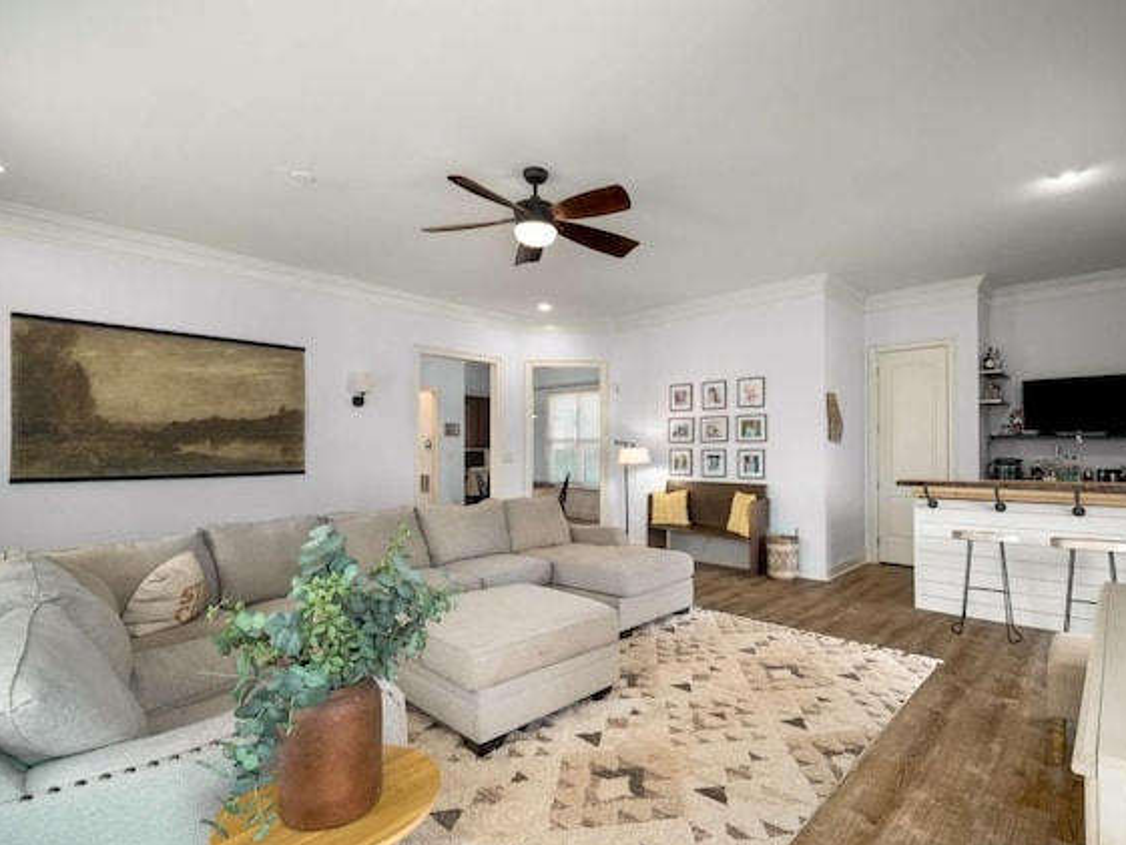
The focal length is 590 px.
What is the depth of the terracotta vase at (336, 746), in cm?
110.8
